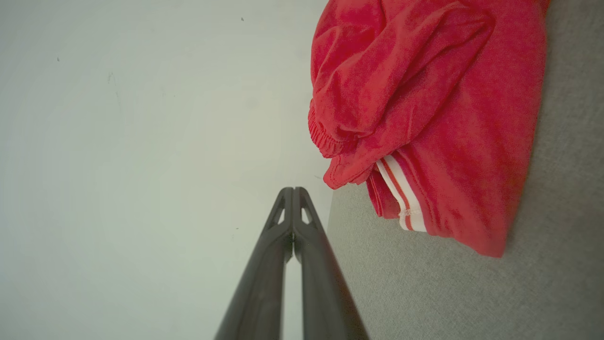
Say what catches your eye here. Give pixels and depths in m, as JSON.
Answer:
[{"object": "garment", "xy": [424, 95], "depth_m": 0.126}]

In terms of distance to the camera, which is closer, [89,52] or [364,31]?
[364,31]

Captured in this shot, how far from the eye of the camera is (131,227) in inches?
21.33

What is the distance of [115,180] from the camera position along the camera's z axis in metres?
0.512

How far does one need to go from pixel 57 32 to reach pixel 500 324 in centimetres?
73.9

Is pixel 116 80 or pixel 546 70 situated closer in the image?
pixel 546 70

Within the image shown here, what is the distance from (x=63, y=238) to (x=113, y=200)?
0.157m

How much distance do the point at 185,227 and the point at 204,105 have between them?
29.0 cm

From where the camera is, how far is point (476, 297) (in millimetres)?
142

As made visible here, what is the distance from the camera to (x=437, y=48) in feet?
0.371

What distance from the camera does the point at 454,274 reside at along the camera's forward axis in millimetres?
160

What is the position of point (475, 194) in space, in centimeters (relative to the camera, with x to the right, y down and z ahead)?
(9.0, 1.2, 11.7)

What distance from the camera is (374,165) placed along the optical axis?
18.4 cm

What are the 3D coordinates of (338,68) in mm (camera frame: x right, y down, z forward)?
(26, -67, 152)

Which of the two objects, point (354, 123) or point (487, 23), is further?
point (354, 123)

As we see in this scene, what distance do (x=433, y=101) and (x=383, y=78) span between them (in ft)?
0.099

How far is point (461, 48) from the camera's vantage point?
0.362ft

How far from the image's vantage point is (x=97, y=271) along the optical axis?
560 millimetres
